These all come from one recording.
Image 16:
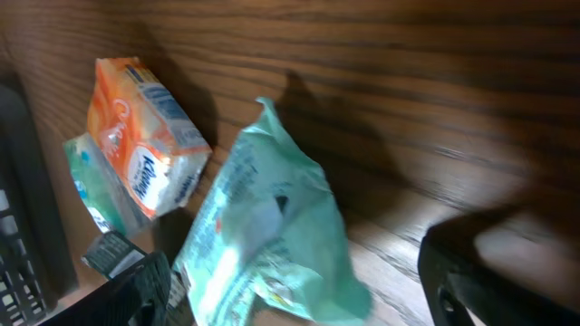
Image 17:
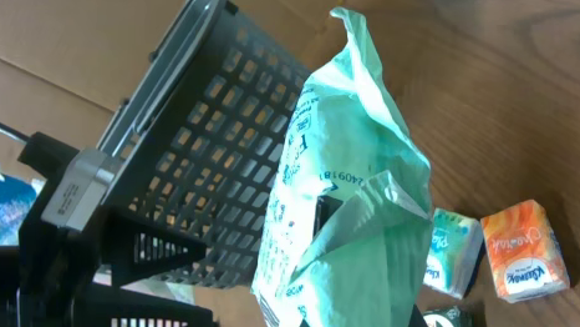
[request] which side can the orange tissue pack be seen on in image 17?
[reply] right
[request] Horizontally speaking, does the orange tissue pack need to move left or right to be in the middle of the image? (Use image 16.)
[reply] right
